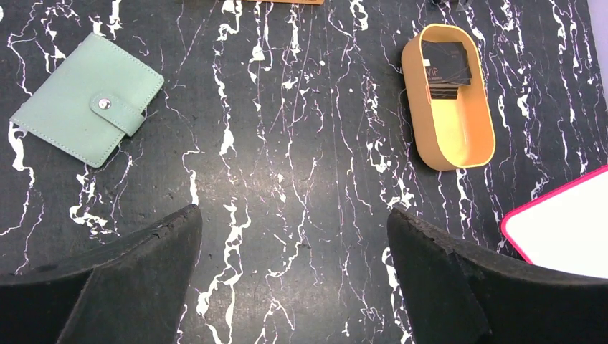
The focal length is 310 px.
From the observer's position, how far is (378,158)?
1.275 ft

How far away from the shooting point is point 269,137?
1.124 ft

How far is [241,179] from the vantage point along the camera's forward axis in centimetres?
32.6

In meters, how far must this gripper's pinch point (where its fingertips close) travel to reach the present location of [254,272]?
0.19

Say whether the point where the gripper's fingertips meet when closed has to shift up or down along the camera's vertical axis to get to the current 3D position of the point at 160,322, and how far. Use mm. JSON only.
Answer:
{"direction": "down", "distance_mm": 33}

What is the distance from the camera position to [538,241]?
1.350 feet

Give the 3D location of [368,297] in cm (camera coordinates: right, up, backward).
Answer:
(8.2, -14.2, -35.9)

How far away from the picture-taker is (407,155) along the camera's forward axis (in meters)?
0.41

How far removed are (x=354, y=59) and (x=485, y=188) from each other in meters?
0.27

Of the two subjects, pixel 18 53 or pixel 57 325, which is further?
pixel 18 53

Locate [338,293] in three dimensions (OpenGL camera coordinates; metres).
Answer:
(0.044, -0.132, -0.346)

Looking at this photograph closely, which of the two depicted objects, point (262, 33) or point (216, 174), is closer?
point (216, 174)

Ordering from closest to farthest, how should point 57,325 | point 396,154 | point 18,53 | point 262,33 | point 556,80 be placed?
point 57,325 → point 18,53 → point 262,33 → point 396,154 → point 556,80

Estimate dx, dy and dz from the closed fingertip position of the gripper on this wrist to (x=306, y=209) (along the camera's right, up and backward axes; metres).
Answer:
(0.011, -0.021, -0.197)

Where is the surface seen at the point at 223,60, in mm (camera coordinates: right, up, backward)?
(-81, 124, -336)

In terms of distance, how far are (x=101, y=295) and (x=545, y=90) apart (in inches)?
26.71

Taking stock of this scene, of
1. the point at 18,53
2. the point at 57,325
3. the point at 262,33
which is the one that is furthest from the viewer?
the point at 262,33

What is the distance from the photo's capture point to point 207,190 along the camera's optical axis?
12.28 inches

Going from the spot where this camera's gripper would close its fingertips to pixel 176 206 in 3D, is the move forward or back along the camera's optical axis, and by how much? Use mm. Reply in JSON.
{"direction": "forward", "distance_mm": 150}

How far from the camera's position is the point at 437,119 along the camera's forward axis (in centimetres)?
42.8

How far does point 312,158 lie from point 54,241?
25.6 cm

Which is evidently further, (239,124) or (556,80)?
(556,80)

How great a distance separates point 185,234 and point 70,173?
216 mm

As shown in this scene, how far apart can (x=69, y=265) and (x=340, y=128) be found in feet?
1.07

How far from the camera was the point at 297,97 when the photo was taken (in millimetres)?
361

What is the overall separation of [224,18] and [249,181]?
0.603 ft

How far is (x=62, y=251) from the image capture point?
0.26 meters
